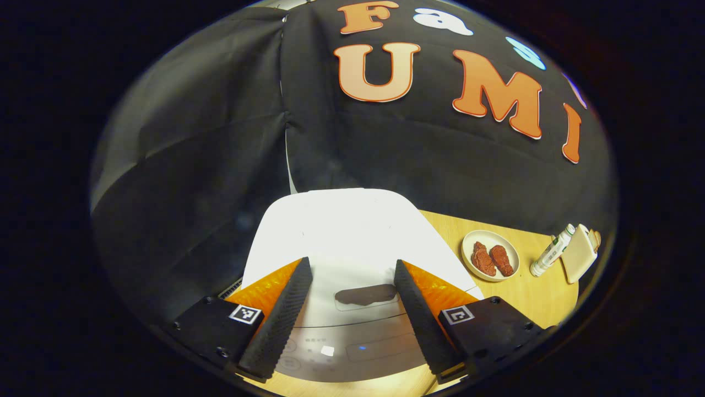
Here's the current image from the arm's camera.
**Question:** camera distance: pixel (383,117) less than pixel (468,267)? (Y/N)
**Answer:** N.

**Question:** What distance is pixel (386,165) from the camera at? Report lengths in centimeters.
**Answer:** 61.5 cm.

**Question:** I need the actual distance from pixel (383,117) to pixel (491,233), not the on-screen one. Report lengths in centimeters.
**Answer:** 53.3 cm.

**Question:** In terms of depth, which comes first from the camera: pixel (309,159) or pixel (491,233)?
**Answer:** Pixel (491,233).

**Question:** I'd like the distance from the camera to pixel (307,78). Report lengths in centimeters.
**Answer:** 51.7 cm.

